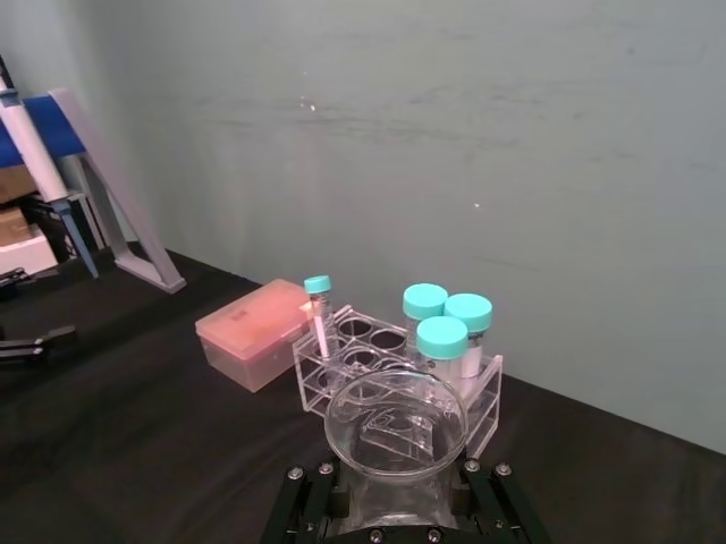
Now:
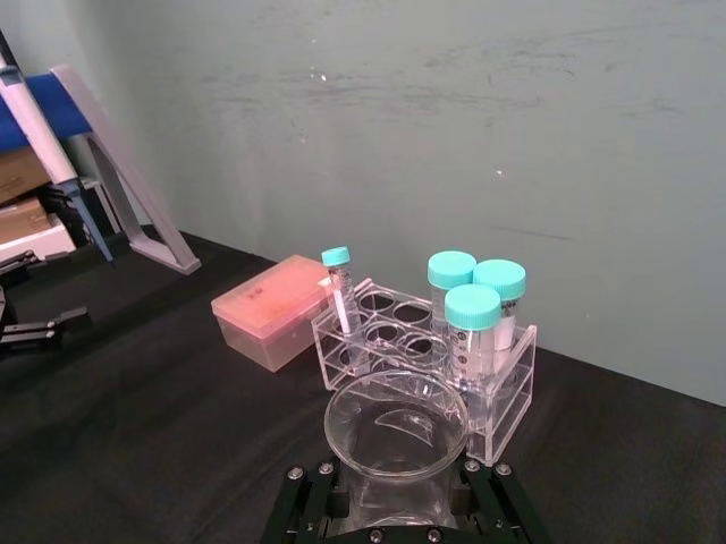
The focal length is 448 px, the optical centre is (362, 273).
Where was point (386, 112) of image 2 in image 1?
[371, 144]
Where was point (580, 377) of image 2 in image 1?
[543, 405]
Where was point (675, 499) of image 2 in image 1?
[623, 520]
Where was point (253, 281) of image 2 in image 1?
[237, 303]
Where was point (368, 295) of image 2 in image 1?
[347, 321]
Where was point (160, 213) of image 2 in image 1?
[147, 231]
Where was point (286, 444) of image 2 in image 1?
[263, 463]
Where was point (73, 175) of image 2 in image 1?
[64, 193]
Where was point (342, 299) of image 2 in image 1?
[322, 325]
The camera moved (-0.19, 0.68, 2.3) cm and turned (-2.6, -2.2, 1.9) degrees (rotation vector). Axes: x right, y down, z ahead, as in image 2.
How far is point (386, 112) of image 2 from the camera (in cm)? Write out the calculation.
Match in image 1: (371, 144)
Lens distortion: small
With the camera's turn undone = (371, 144) rotated by (2.6, 2.2, -1.9) degrees = (384, 121)
Parallax in y = 121 - 112 = 9 px, too small to triangulate
Depth ≈ 71.7 cm
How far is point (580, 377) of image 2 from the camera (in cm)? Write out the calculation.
Match in image 1: (543, 405)
Lens distortion: small
With the camera's turn undone = (543, 405) rotated by (2.6, 2.2, -1.9) degrees = (565, 379)
Parallax in x = 565 - 580 = -15 px
Pixels from centre = 565 - 362 = 203 px
Depth = (focal length * move right - pixels from centre * move ahead) / parallax = (448 * (-0.19) - 203 * 2.3) / (-15) = (-85.12 - 466.9) / (-15) = -552.02 / (-15) = 36.8 cm
